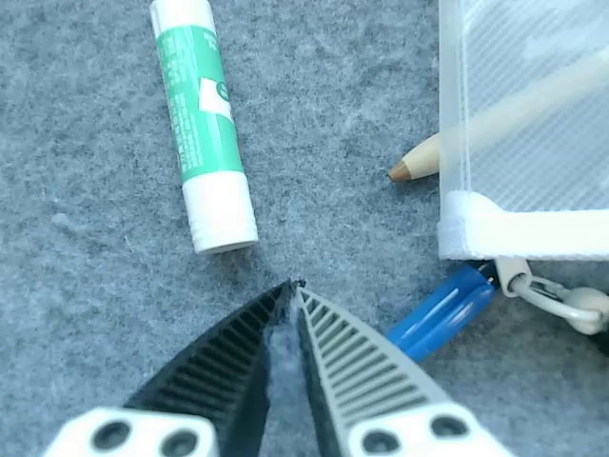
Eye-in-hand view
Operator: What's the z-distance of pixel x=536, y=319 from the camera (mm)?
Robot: 129
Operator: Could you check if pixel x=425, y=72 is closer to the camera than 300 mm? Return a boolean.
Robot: true
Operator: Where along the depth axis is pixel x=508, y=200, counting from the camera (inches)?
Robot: 5.2
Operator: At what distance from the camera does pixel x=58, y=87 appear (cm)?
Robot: 15.7
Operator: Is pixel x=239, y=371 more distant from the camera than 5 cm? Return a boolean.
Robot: true
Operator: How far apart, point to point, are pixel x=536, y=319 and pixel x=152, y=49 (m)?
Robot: 0.155
